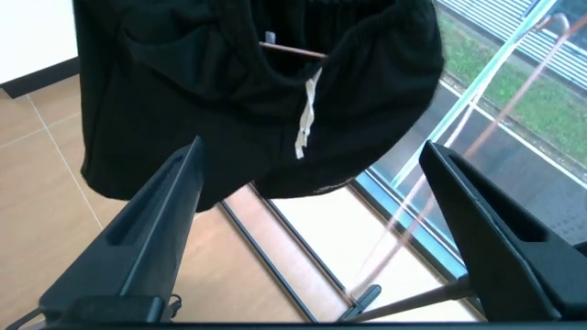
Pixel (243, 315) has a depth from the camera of 104.2 cm.
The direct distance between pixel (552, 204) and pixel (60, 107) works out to 205.8 cm.
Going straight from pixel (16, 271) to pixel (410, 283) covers 147.5 cm.
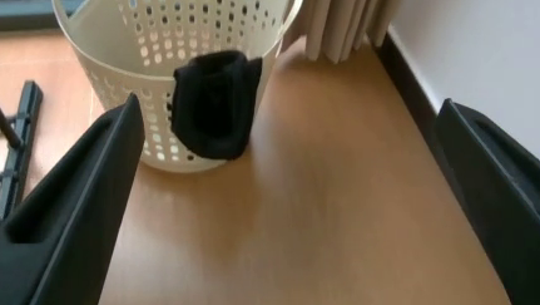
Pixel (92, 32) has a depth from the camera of 84.4 cm.
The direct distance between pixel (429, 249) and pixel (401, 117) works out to 34.6 cm.
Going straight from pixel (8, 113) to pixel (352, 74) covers 87.3 cm.
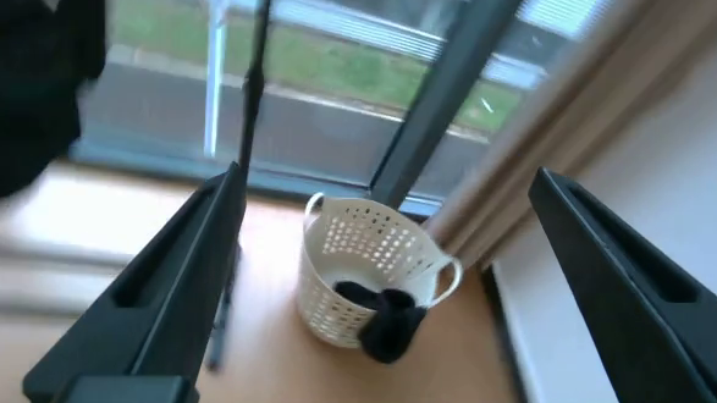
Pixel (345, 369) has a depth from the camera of 118.3 cm.
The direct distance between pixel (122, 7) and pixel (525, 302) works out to 156.1 cm.
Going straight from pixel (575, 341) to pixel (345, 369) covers 70.2 cm.
